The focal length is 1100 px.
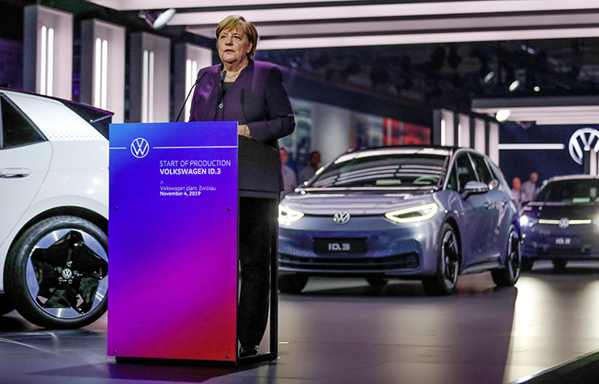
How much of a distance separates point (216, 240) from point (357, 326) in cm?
270

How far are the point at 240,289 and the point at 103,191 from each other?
219cm

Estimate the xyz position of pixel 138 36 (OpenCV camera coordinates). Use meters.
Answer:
(-2.17, -2.08, 14.77)

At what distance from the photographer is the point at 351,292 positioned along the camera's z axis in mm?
11320

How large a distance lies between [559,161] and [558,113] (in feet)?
52.7

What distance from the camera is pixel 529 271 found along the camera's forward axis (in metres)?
16.2

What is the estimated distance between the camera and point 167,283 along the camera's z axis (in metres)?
5.40

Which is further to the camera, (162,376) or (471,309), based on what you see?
(471,309)

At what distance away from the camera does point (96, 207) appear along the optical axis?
7.54 metres

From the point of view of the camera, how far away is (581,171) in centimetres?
3972

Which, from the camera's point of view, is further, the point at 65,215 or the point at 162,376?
the point at 65,215

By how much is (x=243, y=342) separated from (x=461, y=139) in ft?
86.9

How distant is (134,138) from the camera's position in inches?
215

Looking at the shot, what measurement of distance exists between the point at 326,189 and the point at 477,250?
1.80 m

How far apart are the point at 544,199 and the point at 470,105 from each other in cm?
1225

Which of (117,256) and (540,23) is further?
(540,23)

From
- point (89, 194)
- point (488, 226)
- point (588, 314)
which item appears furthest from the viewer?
point (488, 226)

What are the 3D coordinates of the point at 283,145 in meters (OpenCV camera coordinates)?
(-0.37, -1.10, 25.89)

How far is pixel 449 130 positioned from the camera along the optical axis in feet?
100.0

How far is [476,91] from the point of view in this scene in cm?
2944

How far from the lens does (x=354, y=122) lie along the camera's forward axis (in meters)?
29.8

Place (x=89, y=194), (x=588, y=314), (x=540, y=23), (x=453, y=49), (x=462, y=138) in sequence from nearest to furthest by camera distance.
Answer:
(x=89, y=194) < (x=588, y=314) < (x=540, y=23) < (x=453, y=49) < (x=462, y=138)

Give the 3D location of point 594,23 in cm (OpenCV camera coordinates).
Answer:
(396, -226, 1474)
